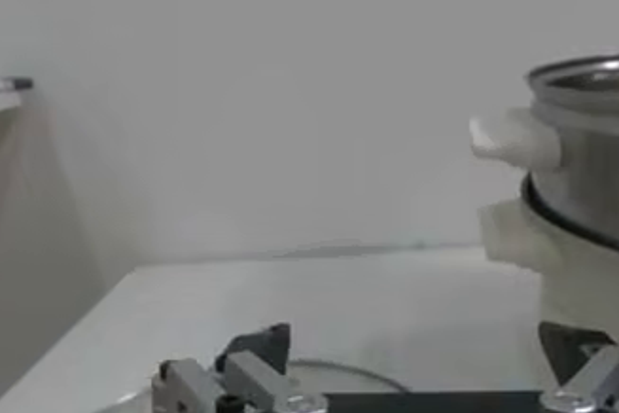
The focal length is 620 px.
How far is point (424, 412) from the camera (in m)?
0.166
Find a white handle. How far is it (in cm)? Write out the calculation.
Location: (515, 139)
Endpoints: (472, 139), (559, 139)
Apparent span = 559 - 472 = 87 px
Actual span ≈ 4.7 cm
Depth = focal length × actual span / apparent span = 620 × 4.7 / 87 = 33.5 cm
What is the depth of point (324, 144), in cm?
68.2
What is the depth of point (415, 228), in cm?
70.5
